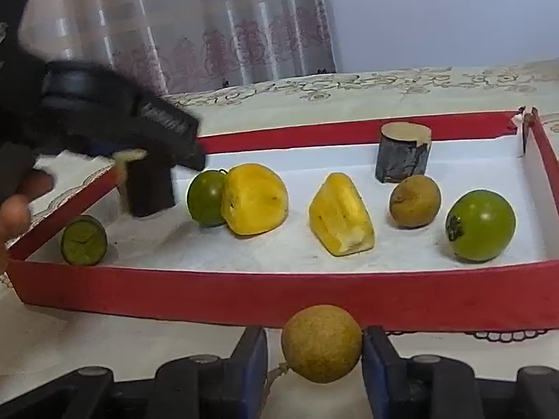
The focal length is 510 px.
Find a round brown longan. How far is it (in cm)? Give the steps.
Pixel: (320, 343)
Edges: (321, 304), (321, 383)
Size in pixels = 383 − 304 = 79 px
Actual size ≈ 2.2 cm
Depth = focal length × actual size ÷ size in pixels = 510 × 2.2 ÷ 79 = 14.2 cm
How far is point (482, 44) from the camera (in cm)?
113.3
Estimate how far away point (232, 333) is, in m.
0.23
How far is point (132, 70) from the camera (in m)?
1.10
